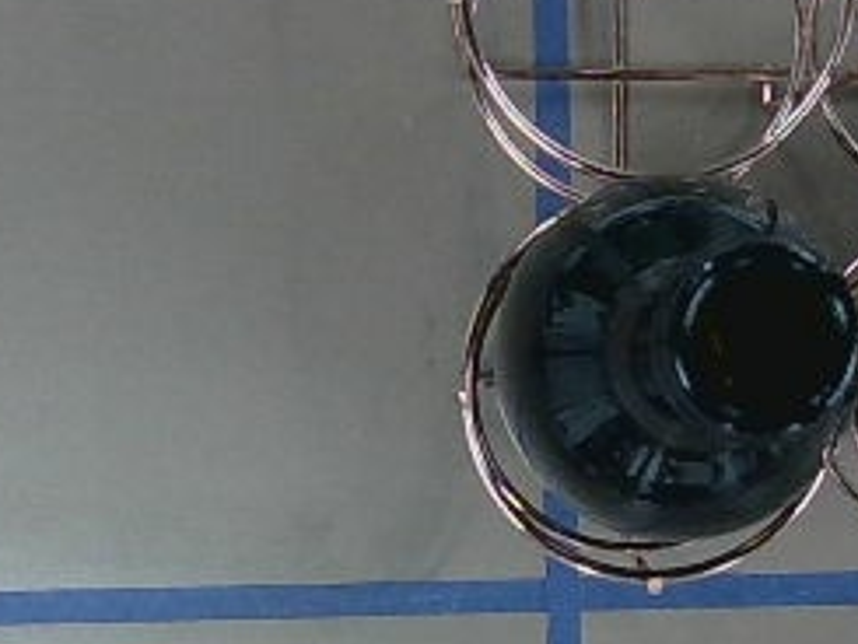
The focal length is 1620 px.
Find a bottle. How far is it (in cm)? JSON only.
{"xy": [677, 341], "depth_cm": 21.7}
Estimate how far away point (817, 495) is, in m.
0.47
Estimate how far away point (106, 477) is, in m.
0.47
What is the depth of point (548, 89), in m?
0.46
